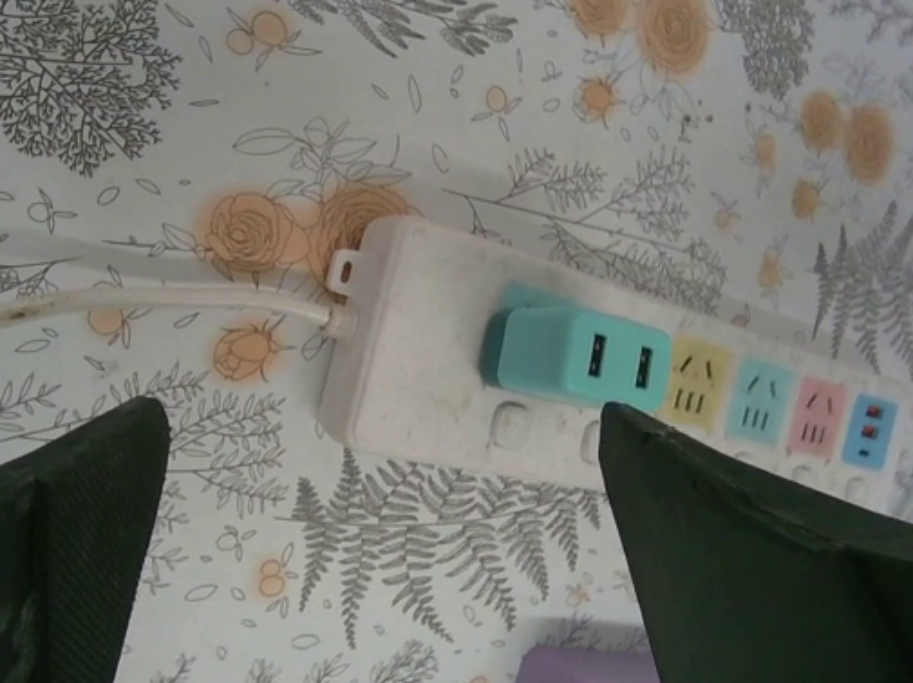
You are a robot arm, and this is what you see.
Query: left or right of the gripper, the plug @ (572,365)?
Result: right
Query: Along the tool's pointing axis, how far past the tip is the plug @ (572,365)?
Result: roughly 1.5 in
